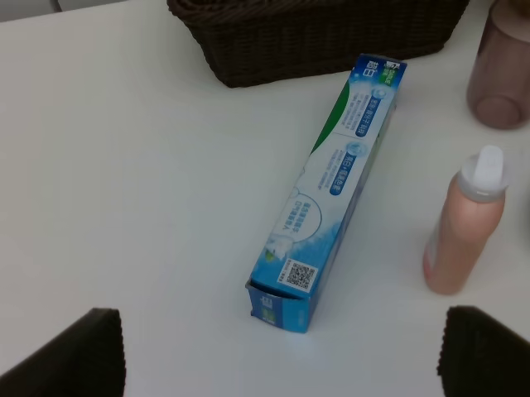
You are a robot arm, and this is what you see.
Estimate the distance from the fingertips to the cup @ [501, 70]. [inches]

14.2

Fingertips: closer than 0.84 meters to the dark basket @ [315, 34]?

yes

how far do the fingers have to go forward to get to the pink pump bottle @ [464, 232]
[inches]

6.5

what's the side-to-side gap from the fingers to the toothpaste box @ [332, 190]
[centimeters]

right 4.1

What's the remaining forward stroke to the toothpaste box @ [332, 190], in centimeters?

22.4

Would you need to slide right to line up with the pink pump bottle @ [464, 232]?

yes

